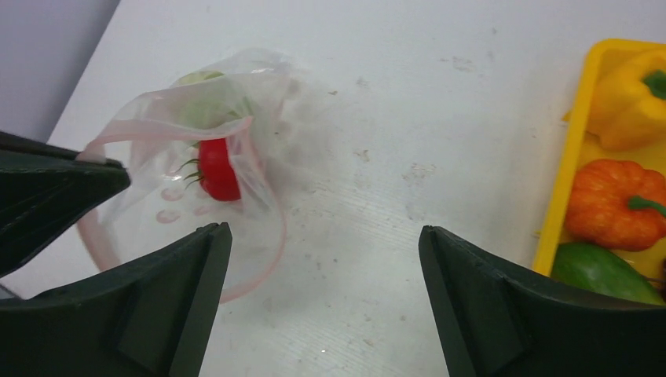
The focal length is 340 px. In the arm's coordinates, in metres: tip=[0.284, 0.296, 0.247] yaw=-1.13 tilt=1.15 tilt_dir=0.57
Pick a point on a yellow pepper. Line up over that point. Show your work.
Yellow pepper: at (627, 106)
Spot straight below the gripper: (387, 260)
Gap right in the picture ≈ 0.212 m
Gap up in the picture ≈ 0.116 m
Picture right, in the arm's axes = (cos(yaw), sin(yaw)) = (cos(-1.13), sin(-1.13)) = (0.427, -0.904)
Picture up, in the arm's axes = (-sin(yaw), cos(yaw)) = (0.904, 0.427)
Move = gap right · picture right + gap up · picture up = 0.212 · (0.427, -0.904) + 0.116 · (0.904, 0.427) = (0.195, -0.142) m
Goal = tip + move = (0.284, 0.296) + (0.195, -0.142) = (0.479, 0.154) m
Distance to move = √(0.195² + (-0.142)²) = 0.241 m
Lined up to begin with (within 0.02 m)? 0.241 ≥ 0.02, so no
